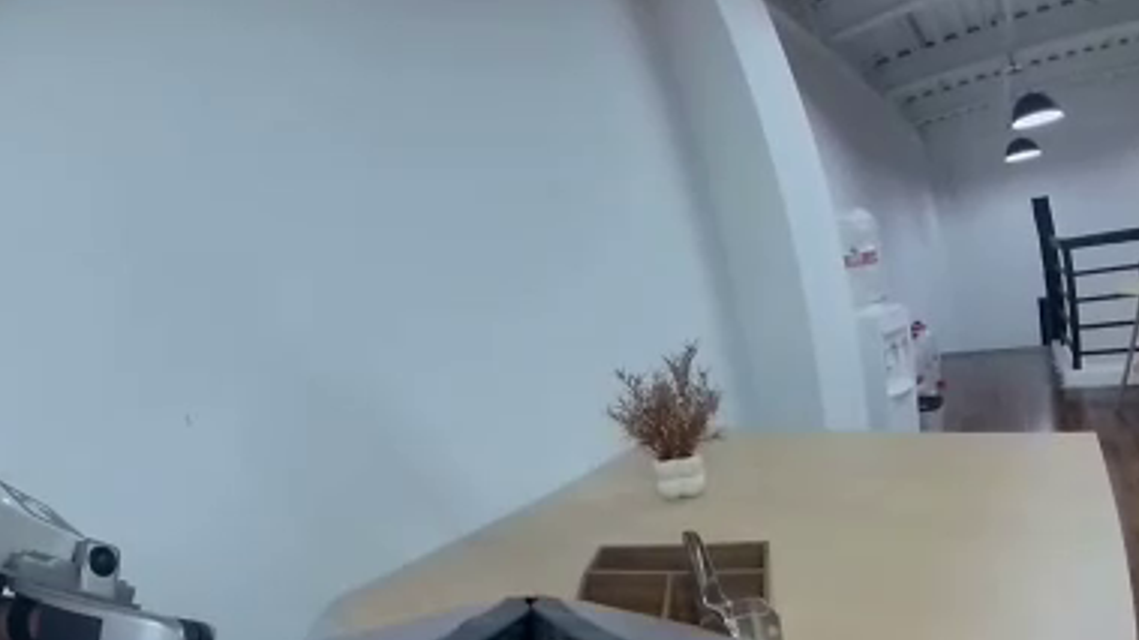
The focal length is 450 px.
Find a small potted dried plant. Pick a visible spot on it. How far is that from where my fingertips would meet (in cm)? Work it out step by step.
Where the fingertips would meet: at (518, 587), depth ≈ 10.7 cm
Small potted dried plant: at (662, 407), depth ≈ 76.0 cm
Forward = object depth − fingertip depth = 76.0 − 10.7 = 65.3 cm
Right of the fingertips ≈ 20.5 cm
Down from the fingertips ≈ 0.4 cm
Total distance = √(forward² + right² + down²) = √(65.3² + 20.5² + 0.4²) = 68.4 cm
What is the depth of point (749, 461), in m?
0.860
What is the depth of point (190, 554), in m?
0.590
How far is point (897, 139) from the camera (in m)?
2.942
